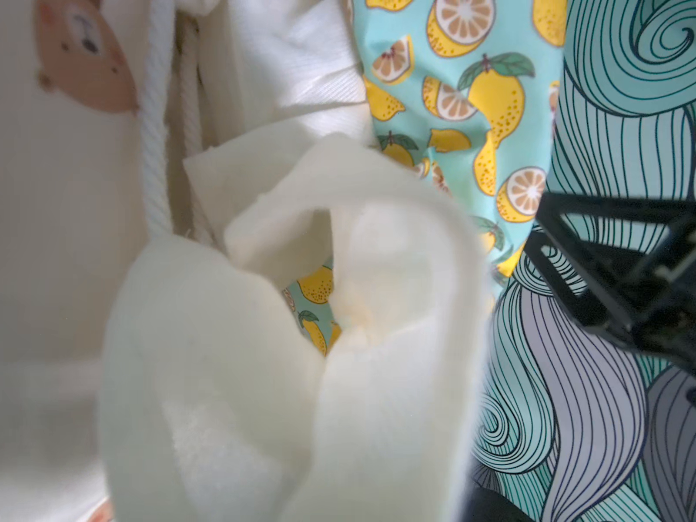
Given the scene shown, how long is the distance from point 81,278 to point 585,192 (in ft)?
2.030

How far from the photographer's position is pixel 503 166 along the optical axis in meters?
0.134

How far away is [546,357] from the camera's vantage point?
552 mm

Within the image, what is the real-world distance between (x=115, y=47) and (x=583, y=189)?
0.604 meters

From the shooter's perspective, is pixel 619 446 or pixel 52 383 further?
pixel 619 446

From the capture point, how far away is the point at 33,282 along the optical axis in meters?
0.057

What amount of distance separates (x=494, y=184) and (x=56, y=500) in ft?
0.607

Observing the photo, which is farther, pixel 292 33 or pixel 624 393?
pixel 624 393

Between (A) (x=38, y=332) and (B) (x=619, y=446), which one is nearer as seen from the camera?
(A) (x=38, y=332)

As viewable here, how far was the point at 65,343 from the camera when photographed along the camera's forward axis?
0.066 m

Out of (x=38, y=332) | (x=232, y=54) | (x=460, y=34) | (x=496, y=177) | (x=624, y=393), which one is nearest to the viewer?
(x=38, y=332)

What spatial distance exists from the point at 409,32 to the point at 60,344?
147mm

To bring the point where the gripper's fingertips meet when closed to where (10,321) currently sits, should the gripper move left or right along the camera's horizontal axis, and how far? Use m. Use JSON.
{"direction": "left", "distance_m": 0.064}

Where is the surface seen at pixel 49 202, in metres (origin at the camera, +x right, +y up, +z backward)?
(-0.067, 0.012, -0.058)

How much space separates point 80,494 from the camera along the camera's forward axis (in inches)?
3.08

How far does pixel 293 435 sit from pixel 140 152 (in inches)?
3.29

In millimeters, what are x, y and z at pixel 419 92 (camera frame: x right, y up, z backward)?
(29, 65, -124)

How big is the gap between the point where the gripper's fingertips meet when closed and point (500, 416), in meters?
0.652

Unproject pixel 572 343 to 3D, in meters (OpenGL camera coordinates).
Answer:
(0.370, -0.129, -0.526)

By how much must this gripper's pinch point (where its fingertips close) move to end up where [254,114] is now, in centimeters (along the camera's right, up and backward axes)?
(-2.4, 10.0, -0.7)

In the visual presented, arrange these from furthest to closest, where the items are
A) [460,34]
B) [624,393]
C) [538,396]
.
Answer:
[538,396], [624,393], [460,34]

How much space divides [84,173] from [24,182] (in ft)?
0.038

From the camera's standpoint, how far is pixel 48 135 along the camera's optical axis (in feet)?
0.188

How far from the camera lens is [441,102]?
12.5cm

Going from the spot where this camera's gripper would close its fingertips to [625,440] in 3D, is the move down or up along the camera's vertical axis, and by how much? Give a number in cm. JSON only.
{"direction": "down", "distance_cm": 20.9}

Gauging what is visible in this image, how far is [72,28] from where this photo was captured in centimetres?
6.0

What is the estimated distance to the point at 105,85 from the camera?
0.069 metres
